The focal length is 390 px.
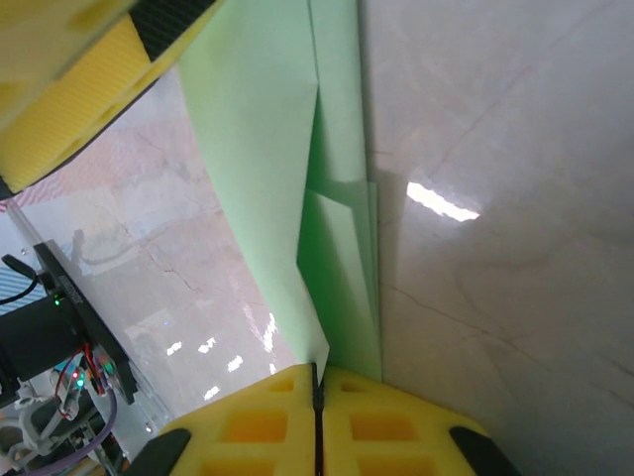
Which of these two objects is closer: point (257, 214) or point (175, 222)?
point (257, 214)

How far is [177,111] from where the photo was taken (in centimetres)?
9.7

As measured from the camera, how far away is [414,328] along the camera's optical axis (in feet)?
0.22

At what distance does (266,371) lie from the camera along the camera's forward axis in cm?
12.1

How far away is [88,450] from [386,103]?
405mm

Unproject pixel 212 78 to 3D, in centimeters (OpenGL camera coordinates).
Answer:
(-1.9, 3.1, -7.5)

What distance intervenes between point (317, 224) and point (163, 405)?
0.839ft

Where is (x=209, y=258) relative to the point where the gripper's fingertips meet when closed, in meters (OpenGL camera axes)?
(-0.033, 0.029, -0.025)

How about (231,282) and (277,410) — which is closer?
(277,410)

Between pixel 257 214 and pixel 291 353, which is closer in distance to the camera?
pixel 257 214

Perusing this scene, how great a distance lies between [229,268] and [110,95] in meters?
0.06

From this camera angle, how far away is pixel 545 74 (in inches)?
1.57

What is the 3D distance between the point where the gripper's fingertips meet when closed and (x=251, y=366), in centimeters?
4.2

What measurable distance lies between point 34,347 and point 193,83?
35.0 centimetres

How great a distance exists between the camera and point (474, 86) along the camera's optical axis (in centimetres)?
4.5

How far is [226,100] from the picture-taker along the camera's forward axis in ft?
0.24

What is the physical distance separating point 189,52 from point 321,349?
2.64 inches

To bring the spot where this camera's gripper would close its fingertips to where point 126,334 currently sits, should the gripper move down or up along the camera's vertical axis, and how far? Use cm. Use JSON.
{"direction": "down", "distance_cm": 3.1}

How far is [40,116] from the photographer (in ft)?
0.23

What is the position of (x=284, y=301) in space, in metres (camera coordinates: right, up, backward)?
(-0.006, -0.014, -0.087)

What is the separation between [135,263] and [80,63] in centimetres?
12.9

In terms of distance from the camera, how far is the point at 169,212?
0.13 metres

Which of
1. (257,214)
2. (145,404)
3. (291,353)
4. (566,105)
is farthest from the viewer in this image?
(145,404)

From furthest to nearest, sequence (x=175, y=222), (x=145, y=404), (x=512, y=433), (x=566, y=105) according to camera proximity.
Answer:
(x=145, y=404) > (x=175, y=222) > (x=512, y=433) > (x=566, y=105)

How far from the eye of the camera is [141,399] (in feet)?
1.10

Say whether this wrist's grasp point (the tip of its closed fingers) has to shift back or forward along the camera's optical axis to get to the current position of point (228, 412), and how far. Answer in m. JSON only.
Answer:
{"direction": "back", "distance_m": 0.024}

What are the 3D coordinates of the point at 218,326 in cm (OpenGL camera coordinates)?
(-3.3, -3.0, -13.6)
